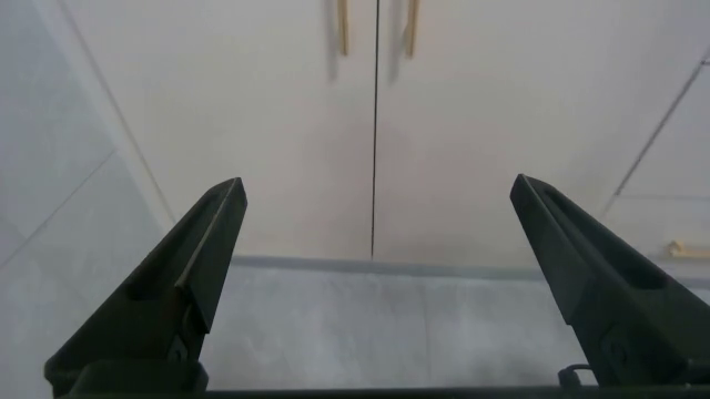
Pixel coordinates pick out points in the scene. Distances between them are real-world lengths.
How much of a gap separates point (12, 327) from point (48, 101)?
0.300 m

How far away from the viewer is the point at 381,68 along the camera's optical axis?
1.625 feet

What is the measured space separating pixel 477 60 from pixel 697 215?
1.794 ft

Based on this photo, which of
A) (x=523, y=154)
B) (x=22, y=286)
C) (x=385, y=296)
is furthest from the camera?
(x=385, y=296)

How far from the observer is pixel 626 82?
48.8cm

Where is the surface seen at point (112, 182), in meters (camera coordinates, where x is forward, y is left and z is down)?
(0.609, 0.415, -0.036)

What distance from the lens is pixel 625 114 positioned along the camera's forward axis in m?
0.522

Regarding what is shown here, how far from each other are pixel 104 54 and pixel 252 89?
20.8 cm

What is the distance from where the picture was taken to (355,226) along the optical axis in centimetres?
72.6

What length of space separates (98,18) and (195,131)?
0.189 meters

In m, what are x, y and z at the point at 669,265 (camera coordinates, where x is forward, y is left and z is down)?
(0.752, -0.668, 0.133)

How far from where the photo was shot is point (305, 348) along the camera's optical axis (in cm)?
77.9

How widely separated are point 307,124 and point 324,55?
0.373 feet

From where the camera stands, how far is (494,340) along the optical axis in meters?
0.781

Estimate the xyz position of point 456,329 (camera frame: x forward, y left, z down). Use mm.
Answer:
(802, -228, 283)

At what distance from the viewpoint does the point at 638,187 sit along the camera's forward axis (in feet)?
2.028

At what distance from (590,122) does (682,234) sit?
378mm

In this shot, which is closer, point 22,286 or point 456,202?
point 22,286

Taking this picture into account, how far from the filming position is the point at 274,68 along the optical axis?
1.649 ft

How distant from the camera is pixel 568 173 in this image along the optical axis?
603 mm

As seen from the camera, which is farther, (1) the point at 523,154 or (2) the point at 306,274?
(2) the point at 306,274

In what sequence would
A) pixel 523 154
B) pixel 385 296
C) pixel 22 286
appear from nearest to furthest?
pixel 22 286 < pixel 523 154 < pixel 385 296

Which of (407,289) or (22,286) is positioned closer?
(22,286)
